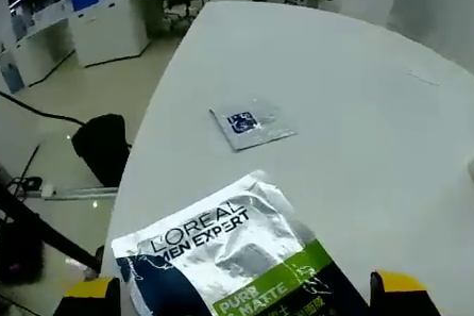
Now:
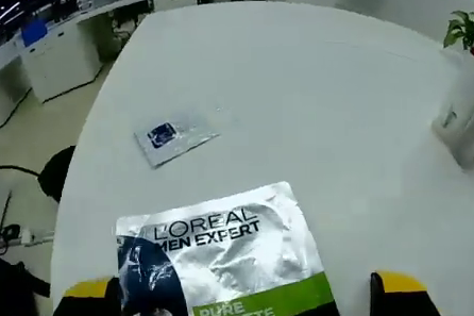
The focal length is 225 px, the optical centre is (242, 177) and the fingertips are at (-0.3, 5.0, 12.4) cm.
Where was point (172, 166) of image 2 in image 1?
[253, 153]
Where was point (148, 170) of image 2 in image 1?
[229, 152]
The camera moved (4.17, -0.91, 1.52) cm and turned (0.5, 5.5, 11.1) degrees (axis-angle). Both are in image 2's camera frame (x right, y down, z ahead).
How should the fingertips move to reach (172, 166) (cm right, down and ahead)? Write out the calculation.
Same point in image 1: (253, 153)
Lens distortion: small
Without the rotation = (253, 153) rotated by (-0.5, -5.5, -11.1) degrees = (227, 155)
Shift in x = 227 - 172 = 55 px
Pixels from centre = 227 - 242 = -15 px
Depth = (focal length * move right - pixels from centre * move ahead) / shift = (225 * 4.17 - (-15) * 1.52) / 55 = (938.25 - (-22.8)) / 55 = 961.05 / 55 = 17.5 cm
Right of the camera: about -5.6 cm
Down from the camera: about -0.9 cm
Offset = (right, down, depth) - fingertips = (-5.6, -0.9, 17.5) - (-0.3, 5.0, 12.4) = (-5.3, -5.9, 5.1) cm
Would closing now pinch that exact spot? no
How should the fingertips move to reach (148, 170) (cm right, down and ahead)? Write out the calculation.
Same point in image 1: (229, 152)
Lens distortion: too large to triangulate
Depth by eye: about 16.6 cm
Right of the camera: about -7.4 cm
Down from the camera: about -0.5 cm
Offset = (right, down, depth) - fingertips = (-7.4, -0.5, 16.6) - (-0.3, 5.0, 12.4) = (-7.1, -5.5, 4.2) cm
Would closing now pinch that exact spot? no
